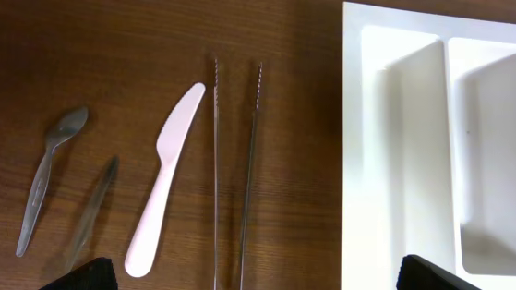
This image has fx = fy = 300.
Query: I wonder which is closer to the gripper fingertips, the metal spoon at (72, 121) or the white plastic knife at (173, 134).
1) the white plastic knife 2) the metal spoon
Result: 1) the white plastic knife
